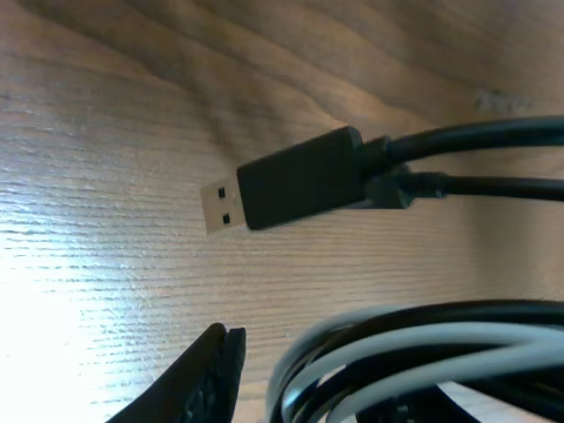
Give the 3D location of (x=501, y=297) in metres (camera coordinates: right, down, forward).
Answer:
(0.215, 0.085, 0.364)

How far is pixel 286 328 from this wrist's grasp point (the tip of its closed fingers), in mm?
148

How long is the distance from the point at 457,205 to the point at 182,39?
22.6cm

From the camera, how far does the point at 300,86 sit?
0.634 feet

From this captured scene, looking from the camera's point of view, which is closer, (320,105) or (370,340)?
(370,340)

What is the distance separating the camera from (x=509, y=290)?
1.212ft

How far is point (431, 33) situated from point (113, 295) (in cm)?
22.7

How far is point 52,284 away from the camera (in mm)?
165

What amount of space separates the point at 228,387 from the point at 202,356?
0.018 meters

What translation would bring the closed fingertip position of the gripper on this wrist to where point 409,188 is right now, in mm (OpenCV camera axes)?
(30, -40, 0)

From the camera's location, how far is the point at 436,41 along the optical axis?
22.9 centimetres

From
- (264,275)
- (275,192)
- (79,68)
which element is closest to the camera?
(275,192)

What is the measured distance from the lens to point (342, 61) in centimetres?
20.1

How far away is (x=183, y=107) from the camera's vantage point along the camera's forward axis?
0.556 ft

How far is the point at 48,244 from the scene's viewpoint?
0.523ft

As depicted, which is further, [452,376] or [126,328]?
[126,328]

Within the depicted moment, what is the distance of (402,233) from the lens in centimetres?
26.4

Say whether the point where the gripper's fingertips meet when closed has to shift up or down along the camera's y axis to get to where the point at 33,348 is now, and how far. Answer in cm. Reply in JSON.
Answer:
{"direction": "down", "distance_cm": 2.6}

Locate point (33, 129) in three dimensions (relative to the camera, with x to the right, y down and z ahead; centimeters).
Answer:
(-9.3, -3.1, 14.5)

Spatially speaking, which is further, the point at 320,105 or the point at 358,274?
the point at 358,274

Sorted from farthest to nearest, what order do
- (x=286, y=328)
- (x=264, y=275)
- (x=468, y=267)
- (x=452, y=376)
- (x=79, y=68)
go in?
(x=468, y=267)
(x=286, y=328)
(x=264, y=275)
(x=79, y=68)
(x=452, y=376)

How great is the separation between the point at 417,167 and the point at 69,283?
0.211m

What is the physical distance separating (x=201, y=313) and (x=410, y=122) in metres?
0.169

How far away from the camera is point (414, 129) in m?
0.241

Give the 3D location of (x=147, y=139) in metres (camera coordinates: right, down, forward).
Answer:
(-0.058, -0.031, 0.166)

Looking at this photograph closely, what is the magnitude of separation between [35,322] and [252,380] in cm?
12.5

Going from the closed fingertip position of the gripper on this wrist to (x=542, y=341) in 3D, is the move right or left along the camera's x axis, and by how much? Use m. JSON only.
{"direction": "right", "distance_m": 0.041}
